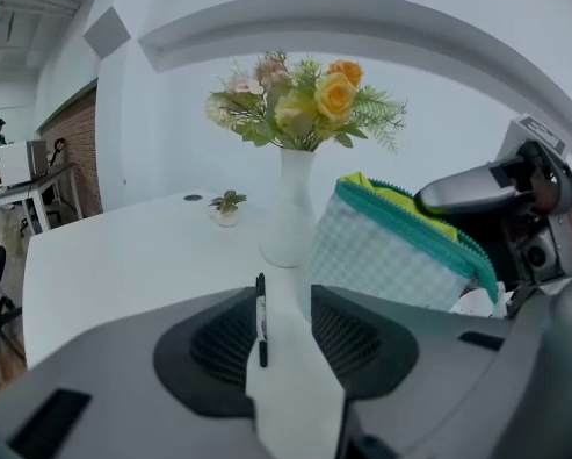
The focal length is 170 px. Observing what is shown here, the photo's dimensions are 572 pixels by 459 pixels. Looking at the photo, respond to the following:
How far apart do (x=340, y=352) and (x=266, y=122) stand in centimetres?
25.9

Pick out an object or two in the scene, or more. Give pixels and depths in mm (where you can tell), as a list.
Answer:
- pencil pouch (391, 252): 110 mm
- black pen (259, 317)

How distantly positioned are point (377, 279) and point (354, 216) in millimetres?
50

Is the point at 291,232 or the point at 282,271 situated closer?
the point at 291,232

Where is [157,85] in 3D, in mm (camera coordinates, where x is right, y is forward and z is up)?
(-690, 607, 735)

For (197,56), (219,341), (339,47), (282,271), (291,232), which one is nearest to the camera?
(219,341)

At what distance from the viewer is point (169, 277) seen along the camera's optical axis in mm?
250

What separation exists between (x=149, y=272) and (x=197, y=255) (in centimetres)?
9.2

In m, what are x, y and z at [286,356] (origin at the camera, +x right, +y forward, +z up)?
(0.000, 0.178, -0.142)

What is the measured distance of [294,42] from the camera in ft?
1.374

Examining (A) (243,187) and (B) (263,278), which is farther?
(A) (243,187)

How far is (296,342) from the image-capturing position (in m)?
0.195

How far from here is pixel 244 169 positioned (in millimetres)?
676

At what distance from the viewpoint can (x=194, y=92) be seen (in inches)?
23.03

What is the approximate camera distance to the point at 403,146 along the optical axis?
1.605 feet

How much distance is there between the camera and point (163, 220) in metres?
0.401

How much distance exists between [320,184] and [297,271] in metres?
0.408

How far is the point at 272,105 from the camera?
0.664 feet
